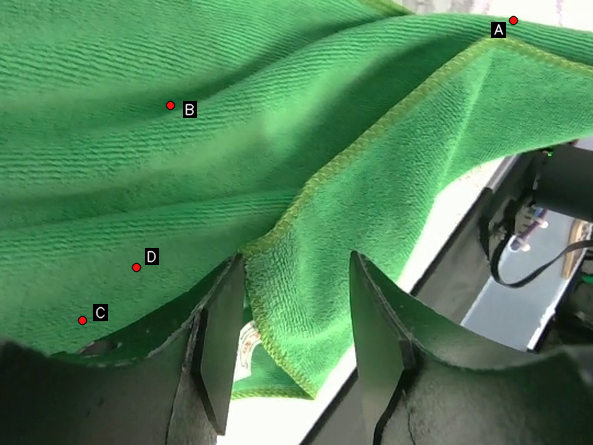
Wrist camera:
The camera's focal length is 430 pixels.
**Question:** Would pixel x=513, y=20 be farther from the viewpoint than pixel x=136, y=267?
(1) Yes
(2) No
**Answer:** 1

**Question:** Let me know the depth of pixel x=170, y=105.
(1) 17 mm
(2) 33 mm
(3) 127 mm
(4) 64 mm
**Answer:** 3

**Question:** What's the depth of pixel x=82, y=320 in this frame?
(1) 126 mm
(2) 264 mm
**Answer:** 1

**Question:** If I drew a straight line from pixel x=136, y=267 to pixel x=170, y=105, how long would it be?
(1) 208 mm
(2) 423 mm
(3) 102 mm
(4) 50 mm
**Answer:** 4

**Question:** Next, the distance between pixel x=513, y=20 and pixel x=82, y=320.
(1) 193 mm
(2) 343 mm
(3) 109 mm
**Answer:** 1

